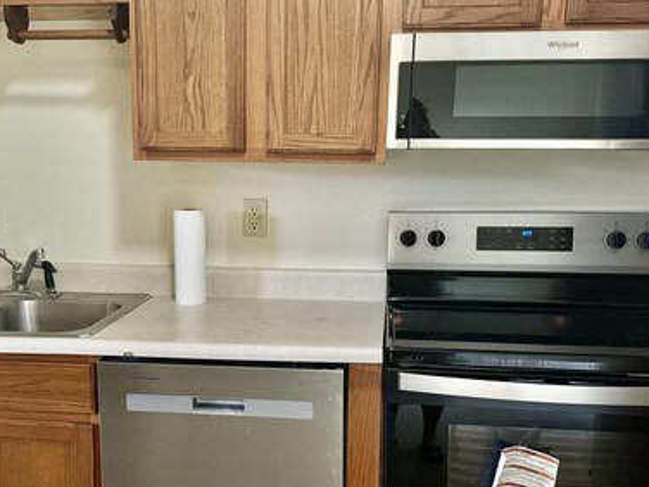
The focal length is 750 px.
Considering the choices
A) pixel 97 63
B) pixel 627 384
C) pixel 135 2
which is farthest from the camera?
pixel 97 63

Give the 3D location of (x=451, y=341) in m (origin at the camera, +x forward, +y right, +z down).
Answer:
(1.75, 0.29, 0.23)

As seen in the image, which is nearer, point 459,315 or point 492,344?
point 492,344

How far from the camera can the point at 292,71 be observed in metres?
1.92

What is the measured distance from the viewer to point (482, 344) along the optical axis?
5.61 feet

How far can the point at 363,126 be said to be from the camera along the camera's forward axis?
1930mm

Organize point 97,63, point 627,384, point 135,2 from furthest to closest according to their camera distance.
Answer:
point 97,63, point 135,2, point 627,384

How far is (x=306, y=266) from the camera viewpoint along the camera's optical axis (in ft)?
7.56

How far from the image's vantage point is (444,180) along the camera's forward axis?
7.36 feet

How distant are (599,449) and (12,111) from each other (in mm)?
1896

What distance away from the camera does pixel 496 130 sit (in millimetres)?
1842

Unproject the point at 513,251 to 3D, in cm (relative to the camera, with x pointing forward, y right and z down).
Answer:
(216, 53, 2)

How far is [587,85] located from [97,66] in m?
1.38

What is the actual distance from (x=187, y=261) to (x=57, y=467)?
669 millimetres

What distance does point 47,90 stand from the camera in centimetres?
227

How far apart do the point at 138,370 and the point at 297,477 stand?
0.45 meters

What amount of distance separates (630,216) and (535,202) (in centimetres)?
25

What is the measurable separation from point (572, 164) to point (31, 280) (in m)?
1.68

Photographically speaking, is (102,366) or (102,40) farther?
(102,40)

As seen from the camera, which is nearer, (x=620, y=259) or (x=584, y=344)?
(x=584, y=344)

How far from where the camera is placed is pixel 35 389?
176 cm

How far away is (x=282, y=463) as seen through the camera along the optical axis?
1727 millimetres

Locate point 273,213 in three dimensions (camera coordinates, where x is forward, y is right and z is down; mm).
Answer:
(2292, -159, -92)
